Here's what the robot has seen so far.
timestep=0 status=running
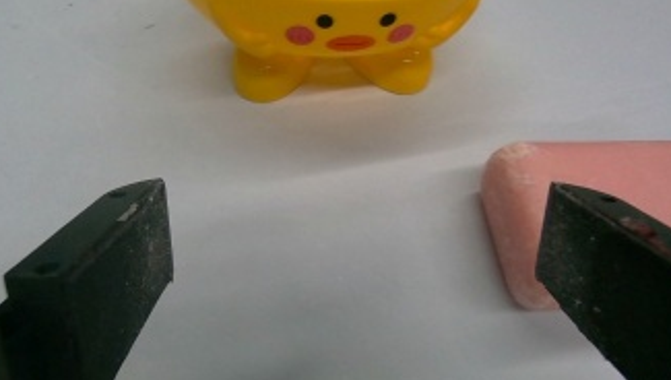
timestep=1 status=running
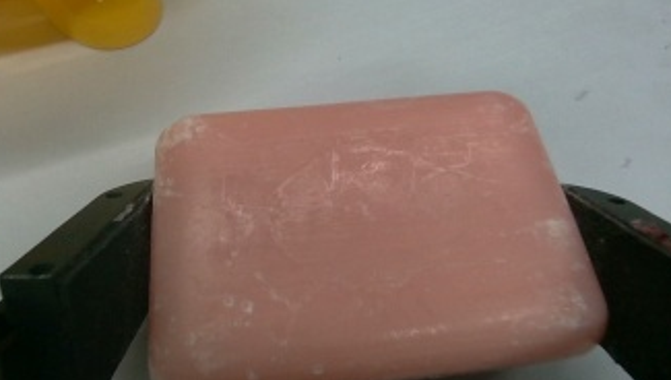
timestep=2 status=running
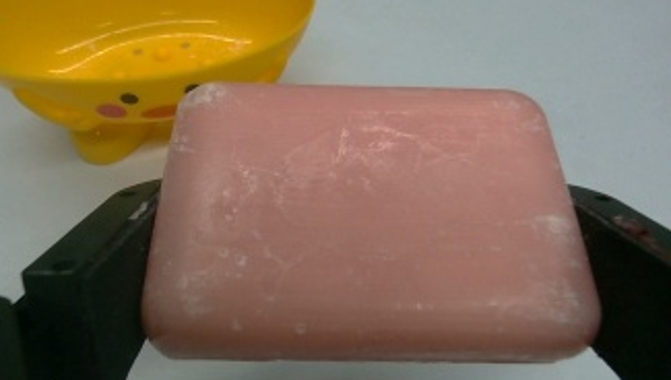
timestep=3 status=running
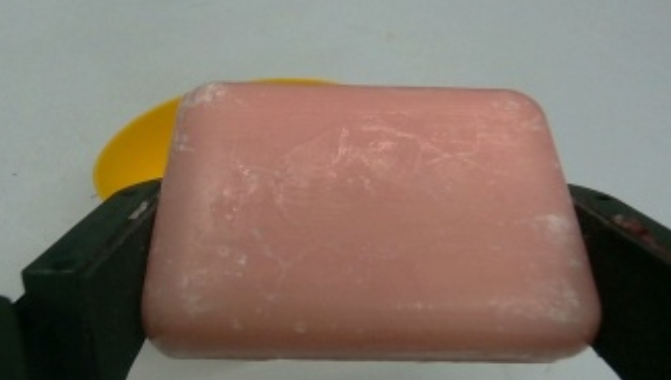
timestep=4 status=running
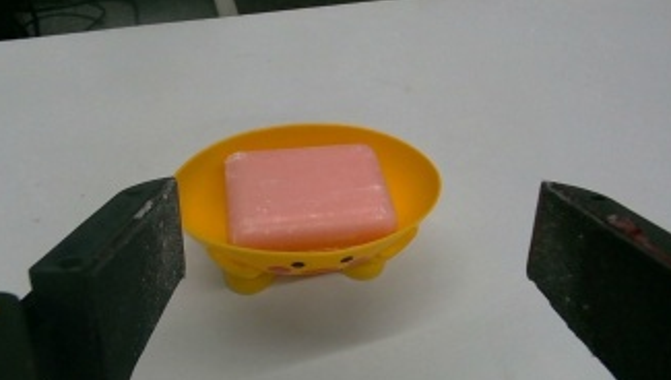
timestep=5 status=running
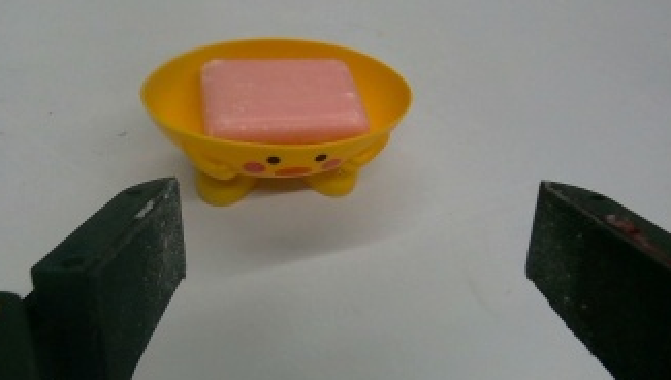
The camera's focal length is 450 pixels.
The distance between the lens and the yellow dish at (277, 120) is 19.8 cm.
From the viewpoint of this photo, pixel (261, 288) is 20.9 cm away.
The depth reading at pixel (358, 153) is 21.3 cm.
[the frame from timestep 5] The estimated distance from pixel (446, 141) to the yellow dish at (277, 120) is 13.5 cm.
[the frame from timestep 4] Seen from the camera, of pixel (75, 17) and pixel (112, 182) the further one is pixel (75, 17).
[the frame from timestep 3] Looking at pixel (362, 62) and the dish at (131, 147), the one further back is pixel (362, 62).
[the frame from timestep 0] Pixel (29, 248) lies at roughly 14.4 cm from the camera.
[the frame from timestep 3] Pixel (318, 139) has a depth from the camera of 8.1 cm.
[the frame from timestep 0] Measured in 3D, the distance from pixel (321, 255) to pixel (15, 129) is 13.2 cm.
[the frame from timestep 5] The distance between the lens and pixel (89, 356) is 6.4 cm.
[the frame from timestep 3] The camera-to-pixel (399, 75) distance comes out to 28.6 cm.
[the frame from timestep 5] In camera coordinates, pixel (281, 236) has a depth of 22.6 cm.
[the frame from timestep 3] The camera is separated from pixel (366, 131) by 8.2 cm.
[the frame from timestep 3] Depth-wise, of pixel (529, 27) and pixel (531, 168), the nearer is pixel (531, 168).
